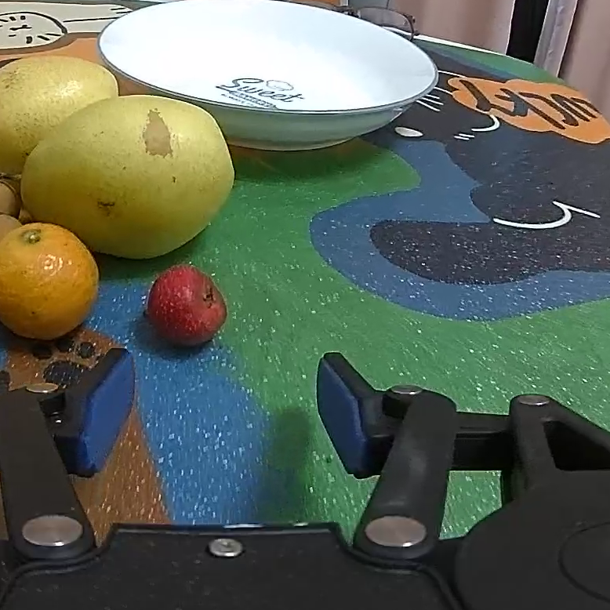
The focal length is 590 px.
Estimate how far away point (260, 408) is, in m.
0.17
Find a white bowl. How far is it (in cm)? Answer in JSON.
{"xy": [285, 78], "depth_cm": 37.6}
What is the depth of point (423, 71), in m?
0.33
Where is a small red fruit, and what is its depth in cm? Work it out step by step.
Location: (184, 307)
Endpoints: (156, 278), (213, 335)
Apparent span = sqrt((213 - 156)^2 + (335 - 278)^2) = 81 px
Physical span: about 2.6 cm
Distance = focal length * physical span / apparent span = 590 * 2.6 / 81 = 18.9 cm
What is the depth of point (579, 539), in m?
0.05
